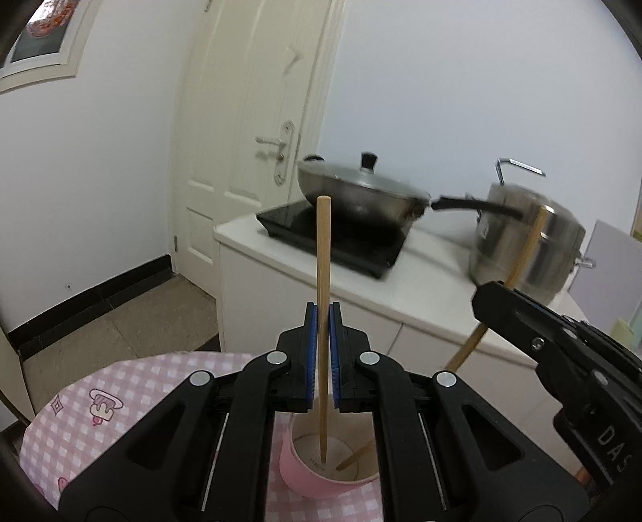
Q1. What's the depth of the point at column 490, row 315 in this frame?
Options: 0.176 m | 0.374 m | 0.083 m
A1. 0.083 m

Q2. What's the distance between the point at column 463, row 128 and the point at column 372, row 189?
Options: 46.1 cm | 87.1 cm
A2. 46.1 cm

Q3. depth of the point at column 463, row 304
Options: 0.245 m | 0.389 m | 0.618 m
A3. 0.389 m

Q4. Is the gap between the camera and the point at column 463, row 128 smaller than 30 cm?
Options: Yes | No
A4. No

